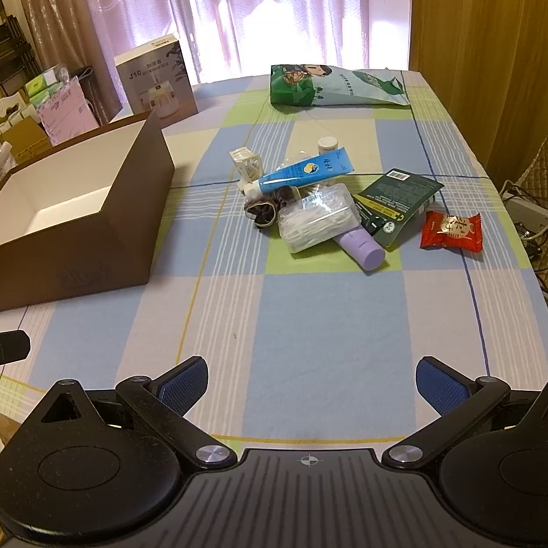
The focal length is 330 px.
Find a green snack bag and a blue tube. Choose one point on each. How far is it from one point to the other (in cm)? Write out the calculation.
Green snack bag: at (296, 85), depth: about 55.6 cm
Blue tube: at (330, 165), depth: about 41.3 cm
Gap in the image plane: about 23.0 cm
Depth gap = 55.6 - 41.3 = 14.3 cm
Total distance = sqrt(gap in the image plane^2 + depth gap^2) = sqrt(23.0^2 + 14.3^2) = 27.1 cm
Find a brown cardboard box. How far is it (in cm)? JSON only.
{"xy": [71, 222], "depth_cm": 27.2}
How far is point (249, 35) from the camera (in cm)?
129.0
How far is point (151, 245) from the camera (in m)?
0.392
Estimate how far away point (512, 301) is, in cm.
31.8
